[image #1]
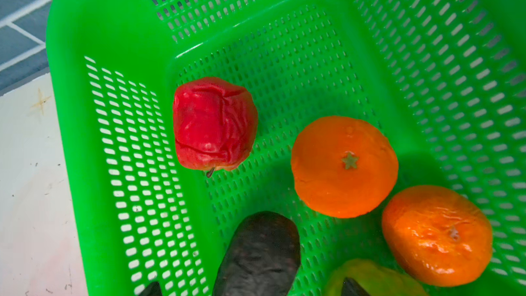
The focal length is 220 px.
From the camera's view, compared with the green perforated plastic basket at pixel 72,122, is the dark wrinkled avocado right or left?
right
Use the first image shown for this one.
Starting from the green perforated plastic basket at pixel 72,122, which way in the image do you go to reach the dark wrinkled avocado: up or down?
down
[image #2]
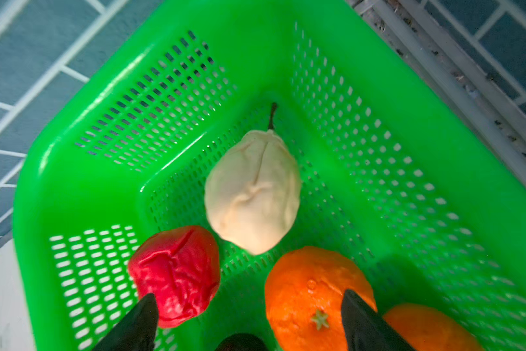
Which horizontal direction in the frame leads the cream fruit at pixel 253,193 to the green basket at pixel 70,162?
left
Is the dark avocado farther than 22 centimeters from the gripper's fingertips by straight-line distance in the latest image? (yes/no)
no
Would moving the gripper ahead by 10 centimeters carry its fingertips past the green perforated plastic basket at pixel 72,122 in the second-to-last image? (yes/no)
yes
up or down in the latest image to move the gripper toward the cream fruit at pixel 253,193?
up
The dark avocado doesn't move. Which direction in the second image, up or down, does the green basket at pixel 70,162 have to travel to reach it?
down
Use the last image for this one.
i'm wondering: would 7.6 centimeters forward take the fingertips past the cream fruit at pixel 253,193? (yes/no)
yes
